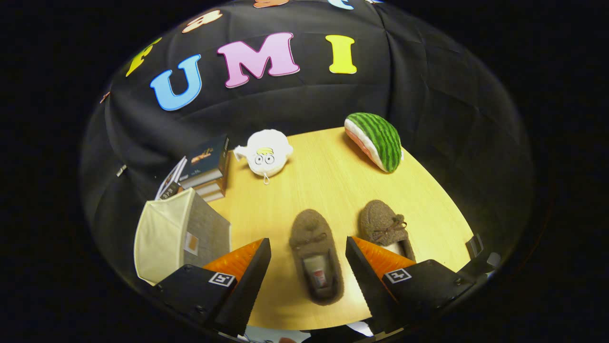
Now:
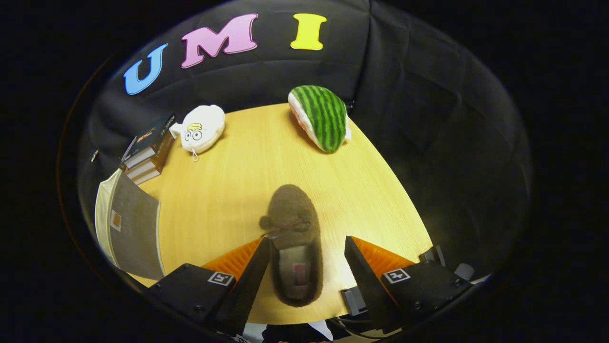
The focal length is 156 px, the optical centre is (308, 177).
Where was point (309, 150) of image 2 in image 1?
[373, 171]
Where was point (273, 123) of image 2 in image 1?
[334, 147]
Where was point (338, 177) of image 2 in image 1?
[402, 192]
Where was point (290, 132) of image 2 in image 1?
[352, 155]
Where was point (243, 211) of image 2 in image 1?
[333, 226]
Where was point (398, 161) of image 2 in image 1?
[433, 173]
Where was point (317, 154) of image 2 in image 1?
[380, 174]
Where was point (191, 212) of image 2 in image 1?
[276, 231]
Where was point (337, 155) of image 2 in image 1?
[396, 173]
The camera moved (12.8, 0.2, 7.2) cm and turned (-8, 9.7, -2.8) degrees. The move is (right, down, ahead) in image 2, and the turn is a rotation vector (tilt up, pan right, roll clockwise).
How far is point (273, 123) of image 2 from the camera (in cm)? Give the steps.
Same point in image 1: (334, 147)
Lens distortion: too large to triangulate
Depth by eye ≈ 51.6 cm
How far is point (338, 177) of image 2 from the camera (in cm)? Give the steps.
Same point in image 1: (402, 192)
Lens distortion: too large to triangulate
Depth by eye ≈ 36.0 cm
